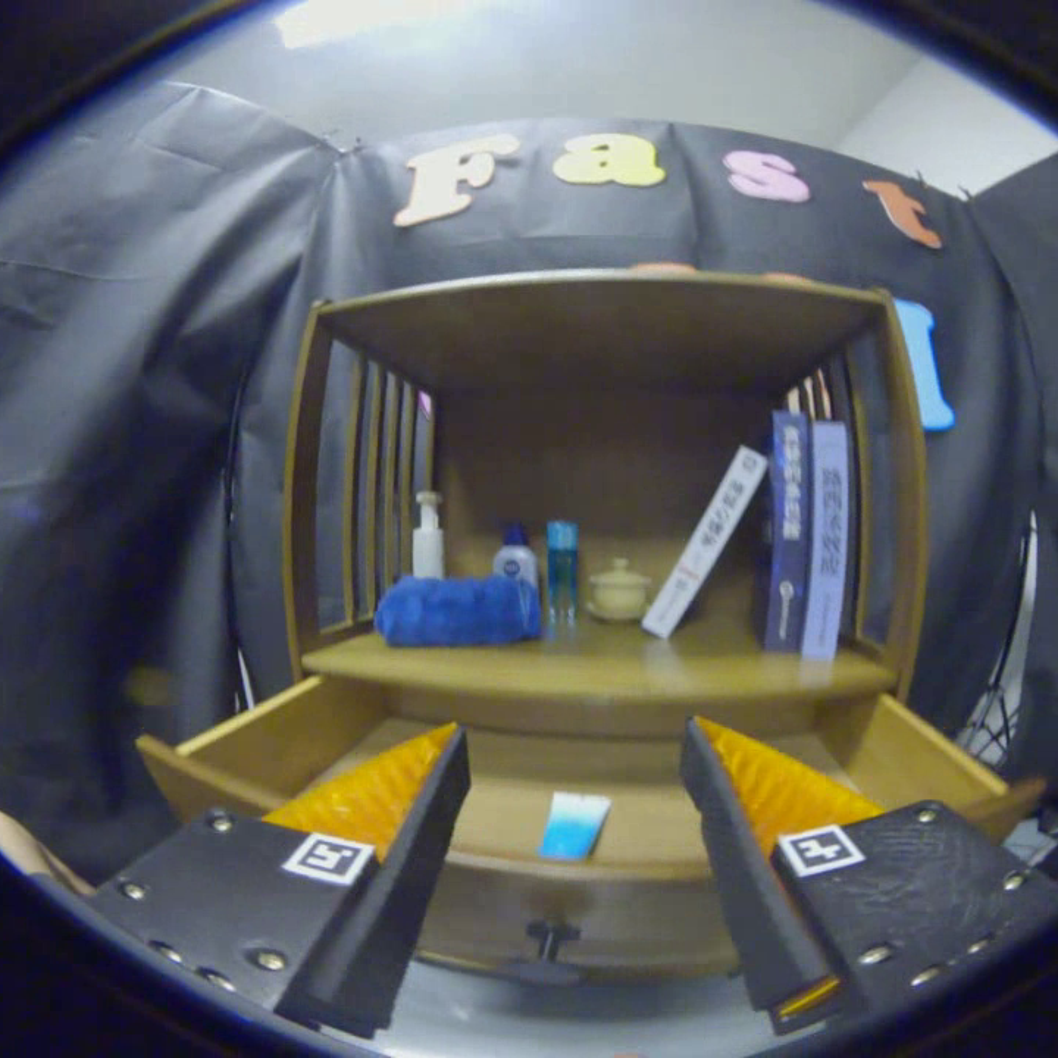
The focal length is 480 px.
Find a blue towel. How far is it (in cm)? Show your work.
Position in the image: (432, 612)
Edges: (376, 611), (540, 611)
Span in pixels = 540 - 376 = 164 px
True span ≈ 16.4 cm
Distance = focal length * true span / span in pixels = 480 * 16.4 / 164 = 48.0 cm
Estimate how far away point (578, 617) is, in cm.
61.5
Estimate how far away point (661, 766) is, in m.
0.388
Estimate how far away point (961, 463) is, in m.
0.680
